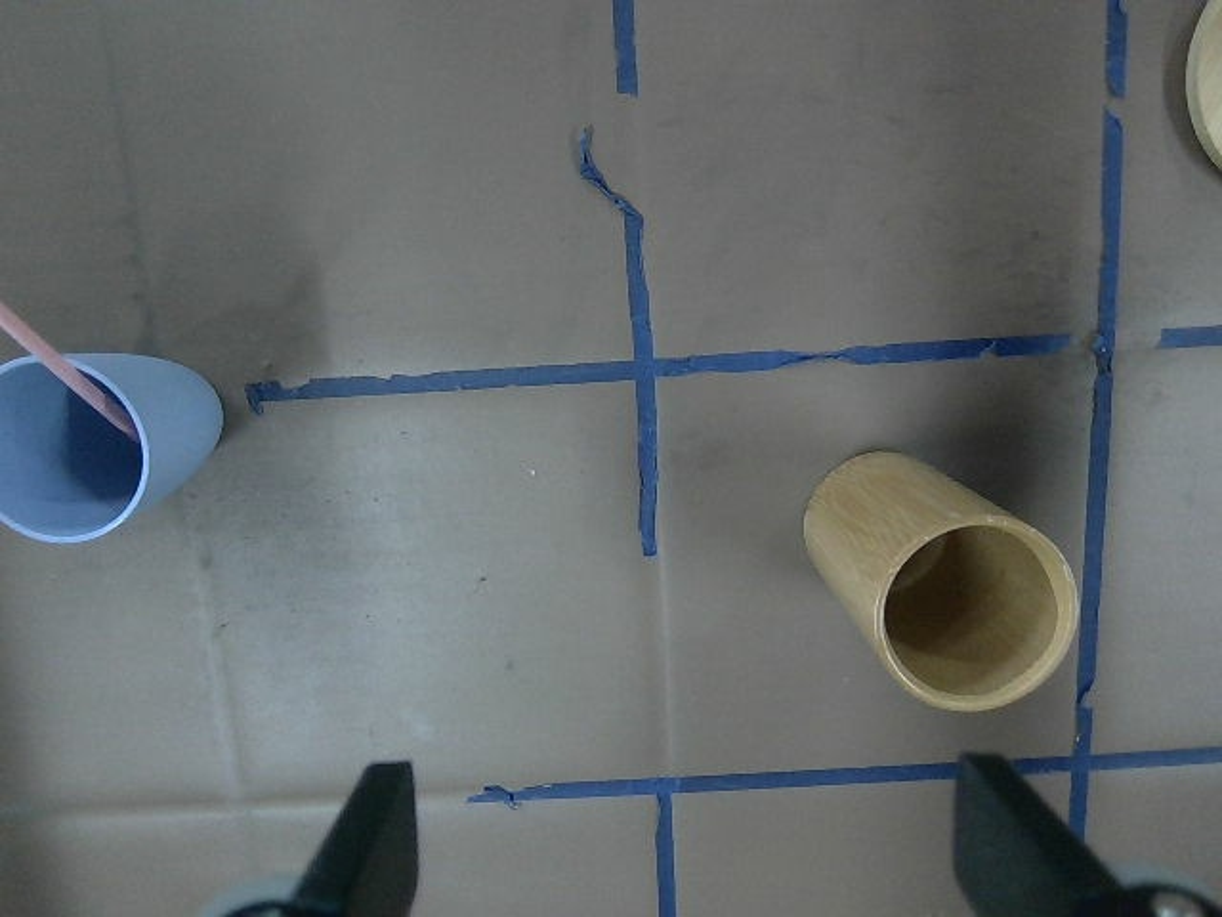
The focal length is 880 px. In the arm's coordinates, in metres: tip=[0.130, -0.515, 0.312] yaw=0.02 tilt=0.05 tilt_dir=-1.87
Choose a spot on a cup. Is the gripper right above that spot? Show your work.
Cup: pixel (86, 449)
Where the gripper would land: (648, 486)
Error right in the image ≈ -0.270 m
Error up in the image ≈ 0.029 m
Image right, in the arm's axes = (cos(yaw), sin(yaw)) = (cos(0.02), sin(0.02)) = (1.000, 0.020)
Image up, in the arm's axes = (-sin(yaw), cos(yaw)) = (-0.020, 1.000)
Move = error right × image right + error up × image up = -0.270 × (1.000, 0.020) + 0.029 × (-0.020, 1.000) = (-0.271, 0.024) m
New position = tip + move = (0.130, -0.515) + (-0.271, 0.024) = (-0.141, -0.491) m
Length of the move = √((-0.271)² + 0.024²) = 0.272 m
Lined up (within 0.02 m)? 0.272 ≥ 0.02, so no
